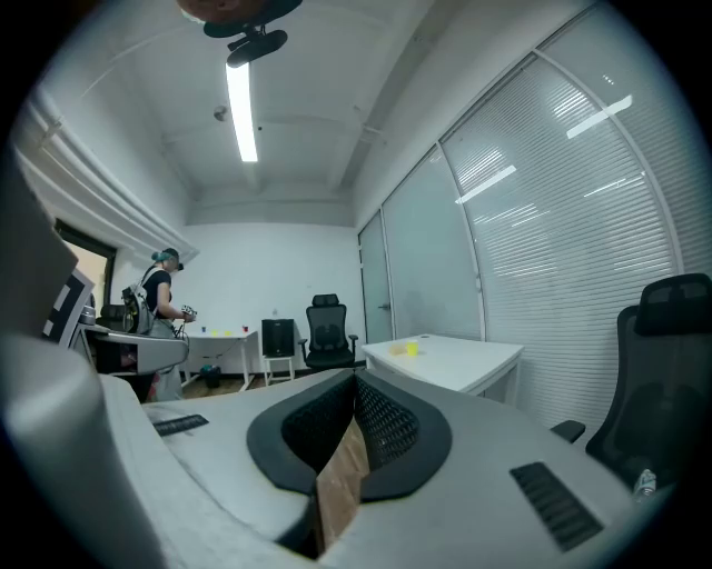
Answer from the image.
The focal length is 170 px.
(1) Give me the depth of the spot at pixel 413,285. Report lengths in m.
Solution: It's about 1.58 metres away.
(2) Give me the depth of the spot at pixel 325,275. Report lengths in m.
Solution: It's about 2.68 metres away.
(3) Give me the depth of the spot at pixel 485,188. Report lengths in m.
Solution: It's about 0.83 metres away.
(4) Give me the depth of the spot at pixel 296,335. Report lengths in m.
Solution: It's about 2.38 metres away.
